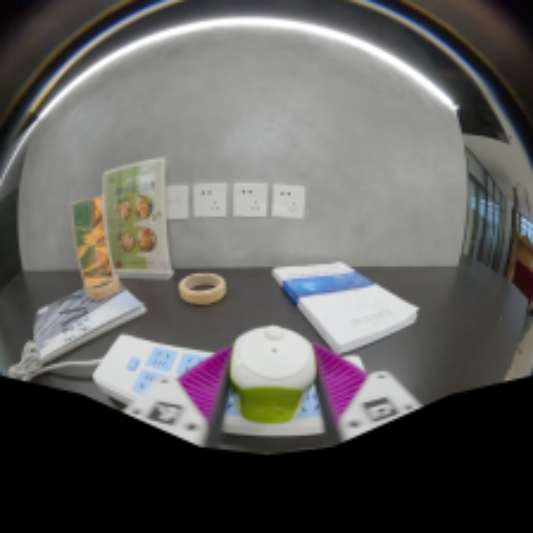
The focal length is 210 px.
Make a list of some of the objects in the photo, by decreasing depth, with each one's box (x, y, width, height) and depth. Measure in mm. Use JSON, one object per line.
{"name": "white wall socket", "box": [271, 183, 34, 36], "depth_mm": 529}
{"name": "white wall socket", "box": [233, 183, 36, 34], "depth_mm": 514}
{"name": "white wall socket", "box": [193, 183, 33, 34], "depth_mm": 502}
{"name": "white wall socket", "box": [167, 186, 23, 33], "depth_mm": 489}
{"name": "tan tape roll", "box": [178, 274, 48, 31], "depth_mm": 404}
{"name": "white book", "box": [274, 262, 145, 93], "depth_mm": 354}
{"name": "white power strip", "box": [93, 336, 231, 99], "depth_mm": 181}

